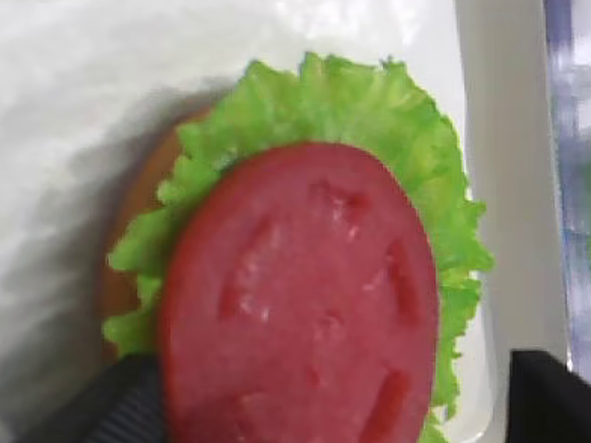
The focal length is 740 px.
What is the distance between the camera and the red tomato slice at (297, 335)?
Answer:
Its depth is about 151 millimeters.
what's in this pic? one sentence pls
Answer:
A close-up of a red tomato slice on green lettuce, with a brown round piece of food underneath, on a white surface.
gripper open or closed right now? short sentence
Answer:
The gripper is open.
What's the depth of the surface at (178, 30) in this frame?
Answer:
158 millimeters or so.
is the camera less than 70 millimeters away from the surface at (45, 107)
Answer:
nope
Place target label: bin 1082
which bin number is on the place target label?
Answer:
Bin 1082
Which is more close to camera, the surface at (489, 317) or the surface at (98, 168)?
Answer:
I'd say the surface at (98, 168).
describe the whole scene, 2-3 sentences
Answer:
A large red tomato slice sits on a frilly green lettuce leaf, with the edge of something brown and rounded showing below it on the left. The stack is on a white surface with a pale raised rim along the right side. Two dark, blurry gripper fingertips show at the lower left and lower right.
